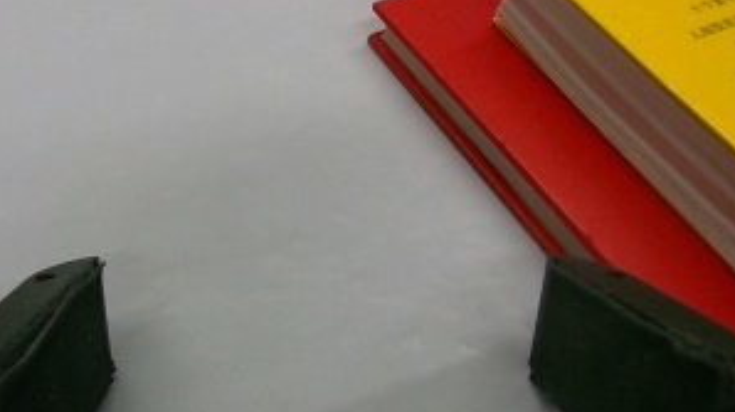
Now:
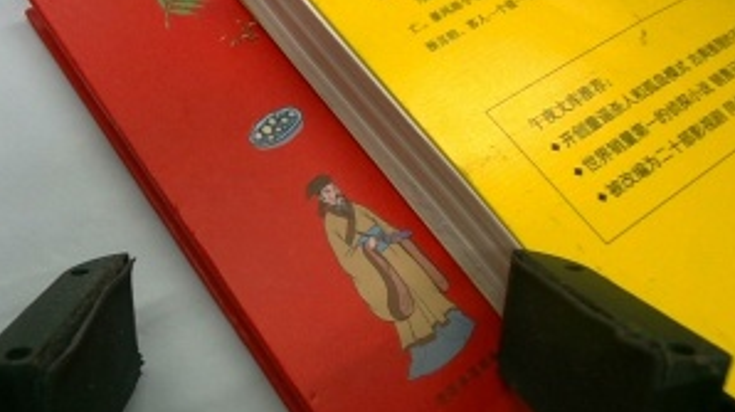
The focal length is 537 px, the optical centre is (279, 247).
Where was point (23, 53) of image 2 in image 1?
[367, 75]
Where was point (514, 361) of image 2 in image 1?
on the gripper
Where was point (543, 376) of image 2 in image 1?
on the gripper
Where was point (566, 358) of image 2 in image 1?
on the gripper
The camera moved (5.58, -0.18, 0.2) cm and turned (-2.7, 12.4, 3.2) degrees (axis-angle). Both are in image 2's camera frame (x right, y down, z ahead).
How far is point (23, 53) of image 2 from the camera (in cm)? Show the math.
In image 1: (367, 75)
Lens distortion: small
With the camera's turn undone = (367, 75) rotated by (2.7, -12.4, -3.2) degrees = (240, 47)
Parallax in x = 240 - 23 = 217 px
Pixels from centre = 240 - 279 = -39 px
Depth = (focal length * move right - pixels from centre * move ahead) / parallax = (537 * 5.58 - (-39) * 0.2) / 217 = (2996.46 - (-7.8)) / 217 = 3004.26 / 217 = 13.8 cm
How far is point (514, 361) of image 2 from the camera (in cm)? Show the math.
In image 1: it moves with the camera, so can't triangulate
Depth: about 8.7 cm
